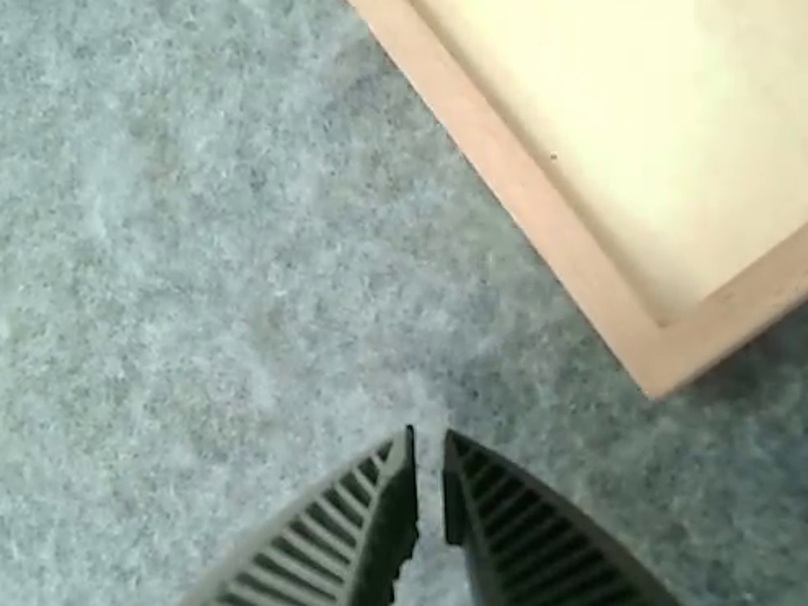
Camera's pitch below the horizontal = 66 degrees
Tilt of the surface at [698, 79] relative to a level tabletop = 1 degree
